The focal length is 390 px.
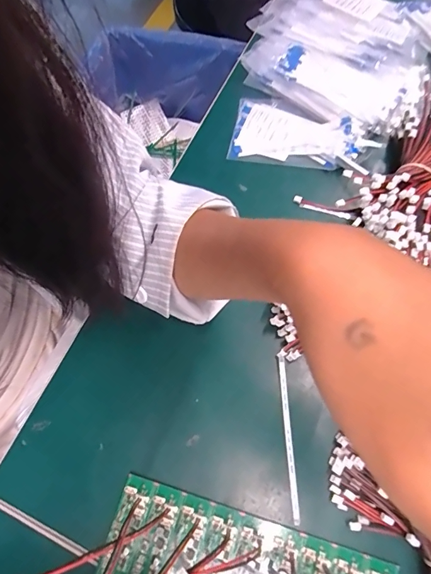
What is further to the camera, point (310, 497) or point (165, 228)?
point (310, 497)

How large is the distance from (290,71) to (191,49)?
34.2cm

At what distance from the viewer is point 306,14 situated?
45.2cm

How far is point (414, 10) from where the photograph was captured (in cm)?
45.0

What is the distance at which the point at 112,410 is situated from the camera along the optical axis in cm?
31.4

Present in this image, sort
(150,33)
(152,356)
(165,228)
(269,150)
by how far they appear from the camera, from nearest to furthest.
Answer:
(165,228) < (152,356) < (269,150) < (150,33)

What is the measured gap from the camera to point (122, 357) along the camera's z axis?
323 mm

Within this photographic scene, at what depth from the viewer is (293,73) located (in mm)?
408

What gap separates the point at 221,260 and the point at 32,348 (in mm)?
281

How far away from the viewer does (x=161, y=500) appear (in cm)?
28.3

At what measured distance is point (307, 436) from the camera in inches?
11.99

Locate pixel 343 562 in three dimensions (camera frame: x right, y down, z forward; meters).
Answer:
(0.087, 0.188, 0.264)

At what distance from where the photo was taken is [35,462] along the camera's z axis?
304 millimetres

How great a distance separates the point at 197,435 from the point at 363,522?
5.21 inches

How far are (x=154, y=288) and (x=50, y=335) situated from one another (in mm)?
218

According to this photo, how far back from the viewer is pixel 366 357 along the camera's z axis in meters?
0.104

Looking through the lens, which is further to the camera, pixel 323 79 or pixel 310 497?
pixel 323 79

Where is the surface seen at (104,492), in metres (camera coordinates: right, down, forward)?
(-0.083, 0.155, 0.292)

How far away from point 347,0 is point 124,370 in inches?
19.77

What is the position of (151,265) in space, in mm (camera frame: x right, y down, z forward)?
(-42, -14, 253)

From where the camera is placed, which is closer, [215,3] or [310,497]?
[310,497]

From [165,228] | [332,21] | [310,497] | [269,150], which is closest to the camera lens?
[165,228]
